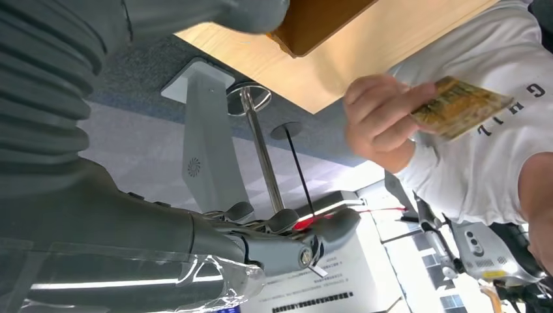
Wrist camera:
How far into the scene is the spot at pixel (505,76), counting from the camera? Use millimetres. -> 528 mm
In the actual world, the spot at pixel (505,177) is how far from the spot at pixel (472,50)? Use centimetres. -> 25.6 cm
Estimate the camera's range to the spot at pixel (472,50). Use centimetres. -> 57.7 cm
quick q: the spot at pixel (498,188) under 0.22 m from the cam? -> no
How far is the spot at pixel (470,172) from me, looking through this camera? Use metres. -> 0.549 m
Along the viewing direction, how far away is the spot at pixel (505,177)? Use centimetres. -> 51.7 cm
